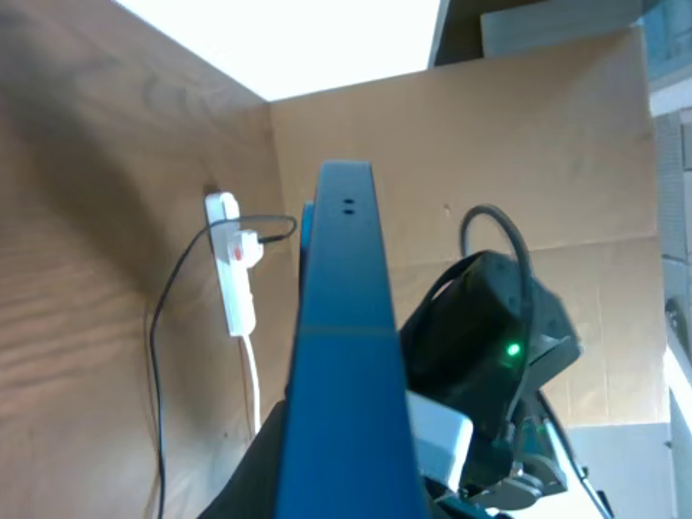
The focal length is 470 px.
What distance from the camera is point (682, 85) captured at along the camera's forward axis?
2599 mm

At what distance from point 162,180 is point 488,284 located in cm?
43.9

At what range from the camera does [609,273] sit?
1.004 m

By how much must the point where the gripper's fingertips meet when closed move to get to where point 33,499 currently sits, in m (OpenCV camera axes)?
(-0.209, 0.131, 0.214)

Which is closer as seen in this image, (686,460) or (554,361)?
(554,361)

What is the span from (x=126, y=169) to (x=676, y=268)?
12.369 feet

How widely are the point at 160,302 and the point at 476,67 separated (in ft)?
2.610

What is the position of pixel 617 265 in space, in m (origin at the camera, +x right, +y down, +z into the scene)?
(0.568, 0.014, 1.000)

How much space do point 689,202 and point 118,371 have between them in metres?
3.682

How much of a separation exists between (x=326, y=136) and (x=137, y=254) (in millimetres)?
651

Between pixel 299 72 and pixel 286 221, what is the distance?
334 mm

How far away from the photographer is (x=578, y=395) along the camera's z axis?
3.448 ft

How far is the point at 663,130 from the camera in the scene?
11.082 ft

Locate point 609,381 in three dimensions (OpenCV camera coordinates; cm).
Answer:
(57.4, 26.7, 104.0)

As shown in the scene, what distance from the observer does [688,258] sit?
10.332 ft

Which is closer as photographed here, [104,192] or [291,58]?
[104,192]

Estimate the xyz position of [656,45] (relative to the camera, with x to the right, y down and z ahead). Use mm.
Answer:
(2121, -1465, 3260)

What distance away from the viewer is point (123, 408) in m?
0.418

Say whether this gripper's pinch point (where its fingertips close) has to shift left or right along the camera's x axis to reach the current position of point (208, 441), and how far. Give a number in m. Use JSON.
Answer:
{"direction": "left", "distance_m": 0.017}

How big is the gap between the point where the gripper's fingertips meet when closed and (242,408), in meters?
0.649

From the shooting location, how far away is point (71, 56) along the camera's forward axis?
408 millimetres

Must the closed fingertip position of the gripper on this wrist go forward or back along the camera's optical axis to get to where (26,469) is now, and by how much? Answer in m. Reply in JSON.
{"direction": "forward", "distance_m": 0.211}

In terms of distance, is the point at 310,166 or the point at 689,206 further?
the point at 689,206

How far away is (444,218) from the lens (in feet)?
3.381

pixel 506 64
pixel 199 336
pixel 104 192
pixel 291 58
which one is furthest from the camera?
pixel 506 64

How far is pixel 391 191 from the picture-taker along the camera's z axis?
1.037 meters

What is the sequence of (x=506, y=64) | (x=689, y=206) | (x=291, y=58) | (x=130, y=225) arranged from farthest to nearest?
(x=689, y=206)
(x=506, y=64)
(x=291, y=58)
(x=130, y=225)
